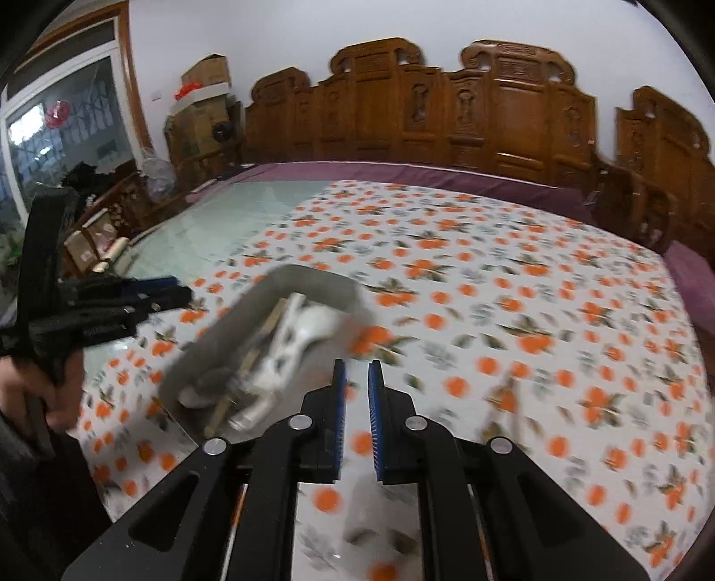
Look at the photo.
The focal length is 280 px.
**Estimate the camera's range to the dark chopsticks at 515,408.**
20.0 centimetres

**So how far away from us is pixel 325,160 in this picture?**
139.5 centimetres

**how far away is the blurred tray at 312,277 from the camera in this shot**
30.8 centimetres

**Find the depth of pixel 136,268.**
53.7 centimetres

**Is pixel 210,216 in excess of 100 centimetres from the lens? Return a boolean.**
false

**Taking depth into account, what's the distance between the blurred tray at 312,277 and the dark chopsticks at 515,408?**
25.0 centimetres

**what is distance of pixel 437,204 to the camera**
51.2 centimetres

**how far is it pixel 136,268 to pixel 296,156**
125.3 centimetres

